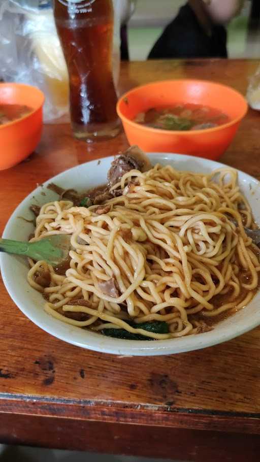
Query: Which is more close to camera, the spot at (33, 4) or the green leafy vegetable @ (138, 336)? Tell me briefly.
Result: Closer: the green leafy vegetable @ (138, 336)
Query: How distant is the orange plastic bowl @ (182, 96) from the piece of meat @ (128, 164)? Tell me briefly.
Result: Around 15.1 cm, point to point.
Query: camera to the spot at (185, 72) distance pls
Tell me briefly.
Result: About 72.4 cm.
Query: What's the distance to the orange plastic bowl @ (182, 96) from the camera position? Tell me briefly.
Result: Roughly 56.6 cm.
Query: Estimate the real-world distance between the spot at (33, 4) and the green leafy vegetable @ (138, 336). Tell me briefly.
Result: Looks like 39.9 cm.
